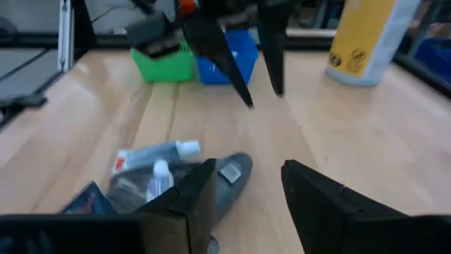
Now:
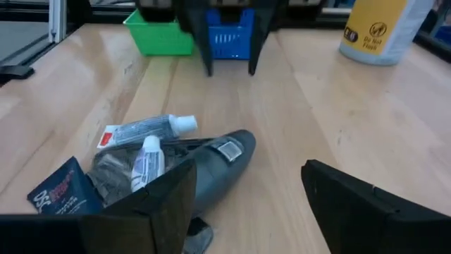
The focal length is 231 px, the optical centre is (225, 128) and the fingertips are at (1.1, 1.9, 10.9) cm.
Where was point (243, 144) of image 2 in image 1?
[242, 166]
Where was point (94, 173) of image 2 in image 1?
[112, 195]
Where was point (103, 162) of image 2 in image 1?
[119, 185]
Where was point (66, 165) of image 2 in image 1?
[87, 189]
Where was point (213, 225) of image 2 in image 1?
[218, 238]
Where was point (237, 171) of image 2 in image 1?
[238, 190]
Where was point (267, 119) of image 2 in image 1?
[262, 141]
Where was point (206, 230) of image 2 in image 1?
[212, 244]
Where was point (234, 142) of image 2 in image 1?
[234, 164]
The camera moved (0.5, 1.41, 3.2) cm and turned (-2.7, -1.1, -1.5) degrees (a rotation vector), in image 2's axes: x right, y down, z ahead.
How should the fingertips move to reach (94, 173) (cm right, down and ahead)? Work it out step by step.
Match in image 1: (112, 195)
Lens distortion: small
With the camera's turn undone = (112, 195) rotated by (2.7, 1.1, 1.5) degrees = (117, 180)
Shift in x = 117 − 94 = 23 px
Pixels from centre = 117 − 225 = -108 px
Depth = (focal length × move right − pixels from centre × move ahead) / shift = (231 × 0.5 − (-108) × 3.2) / 23 = (115.5 − (-345.6)) / 23 = 461.1 / 23 = 20.0 cm
Right of the camera = (x − centre x) × depth / focal length = (94 − 225) × 20.0 / 231 = -11.3 cm
Down from the camera = (y − centre y) × depth / focal length = (173 − 128) × 20.0 / 231 = 3.9 cm
Offset = (right, down, depth) − fingertips = (-11.3, 3.9, 20.0) − (1.1, 1.9, 10.9) = (-12.4, 2.0, 9.1) cm
Between the fingers? no
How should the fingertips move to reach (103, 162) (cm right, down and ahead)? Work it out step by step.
Match in image 1: (119, 185)
Lens distortion: small
With the camera's turn undone = (119, 185) rotated by (2.7, 1.1, 1.5) degrees = (124, 170)
Shift in x = 124 − 103 = 21 px
Pixels from centre = 124 − 225 = -101 px
Depth = (focal length × move right − pixels from centre × move ahead) / shift = (231 × 0.5 − (-101) × 3.2) / 21 = (115.5 − (-323.2)) / 21 = 438.7 / 21 = 20.9 cm
Right of the camera = (x − centre x) × depth / focal length = (103 − 225) × 20.9 / 231 = -11.0 cm
Down from the camera = (y − centre y) × depth / focal length = (162 − 128) × 20.9 / 231 = 3.1 cm
Offset = (right, down, depth) − fingertips = (-11.0, 3.1, 20.9) − (1.1, 1.9, 10.9) = (-12.1, 1.2, 10.0) cm
Between the fingers? no
